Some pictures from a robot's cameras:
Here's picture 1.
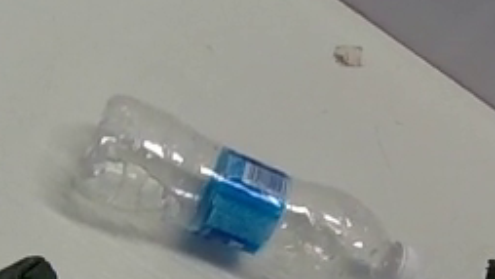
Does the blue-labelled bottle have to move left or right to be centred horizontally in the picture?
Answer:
Right.
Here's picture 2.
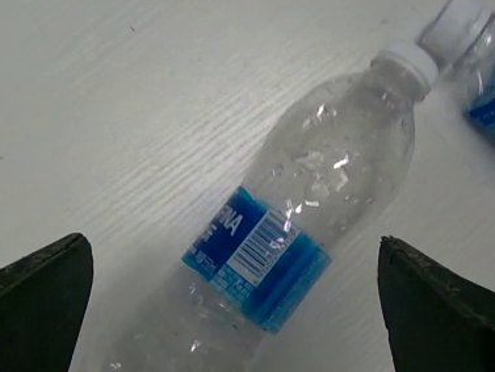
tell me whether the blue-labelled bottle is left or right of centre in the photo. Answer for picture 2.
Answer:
Right.
